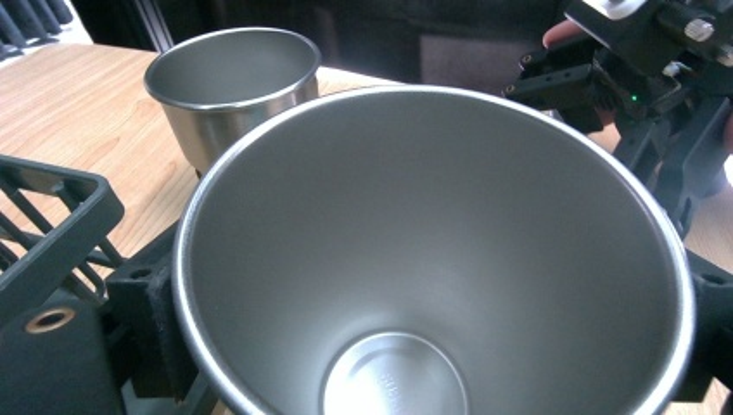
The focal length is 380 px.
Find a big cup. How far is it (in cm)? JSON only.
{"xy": [232, 75], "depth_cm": 19.4}
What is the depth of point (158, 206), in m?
0.222
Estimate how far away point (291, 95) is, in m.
0.153
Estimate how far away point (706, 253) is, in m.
0.196
